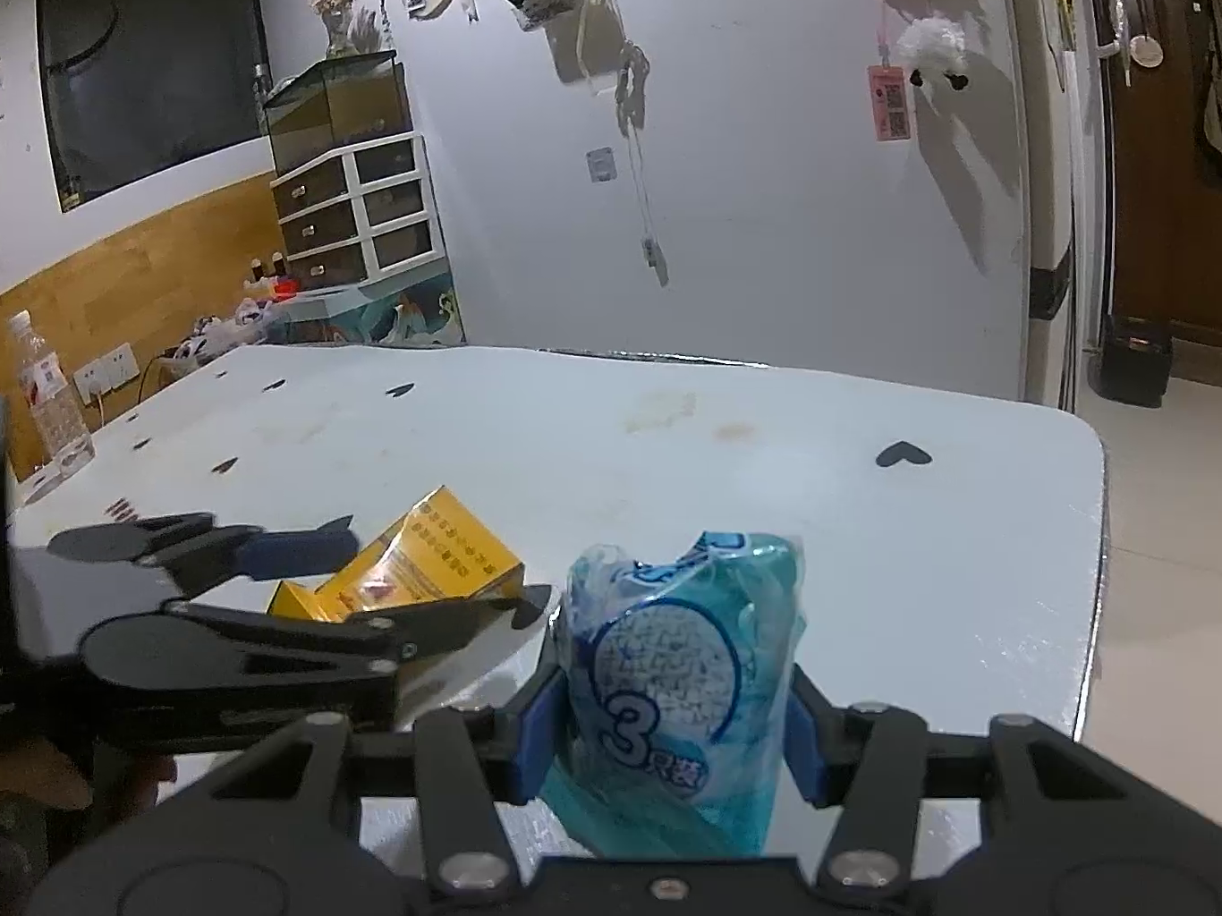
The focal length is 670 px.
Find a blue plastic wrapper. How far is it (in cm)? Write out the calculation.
Pixel: (686, 682)
Opposite edges: (568, 690), (788, 700)
Size in pixels = √((788 − 568)² + (700 − 690)²) = 220 px
Physical size ≈ 4.0 cm
Distance from the camera = focal length × physical size / size in pixels = 670 × 4.0 / 220 = 12.2 cm
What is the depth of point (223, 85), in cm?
118.9
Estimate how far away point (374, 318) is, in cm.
120.4
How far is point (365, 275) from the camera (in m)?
1.160
